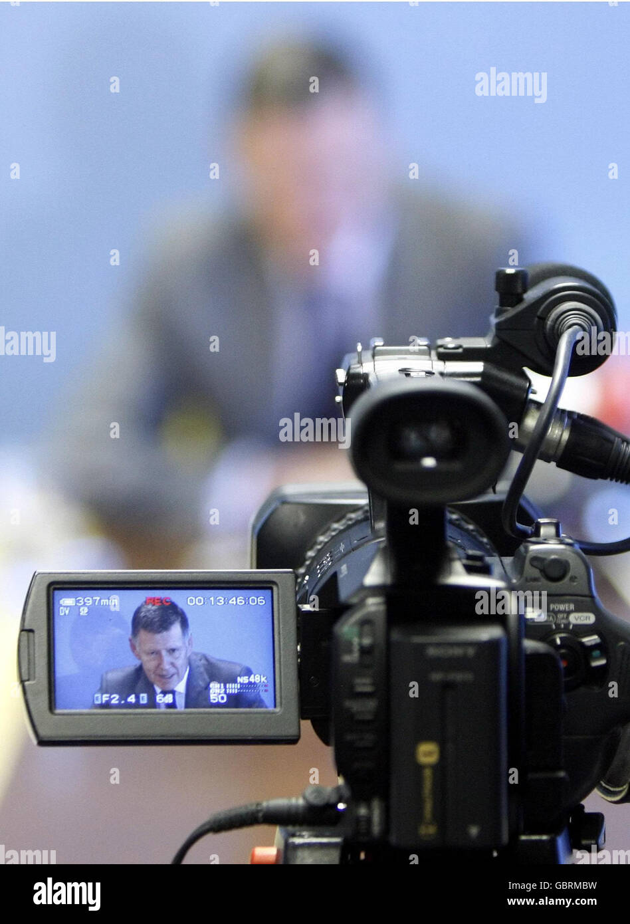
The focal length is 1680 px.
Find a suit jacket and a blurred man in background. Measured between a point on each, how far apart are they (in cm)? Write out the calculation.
Suit jacket: at (242, 364), depth: about 189.3 cm
Blurred man in background: at (270, 312), depth: about 188.7 cm
Offset across the image: about 6.7 cm
Depth offset = 189.3 - 188.7 = 0.6 cm
Total distance = sqrt(offset across the image^2 + depth offset^2) = sqrt(6.7^2 + 0.6^2) = 6.7 cm
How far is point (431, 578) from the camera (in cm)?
110.9
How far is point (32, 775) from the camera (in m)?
1.843
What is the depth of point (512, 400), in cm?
123.8
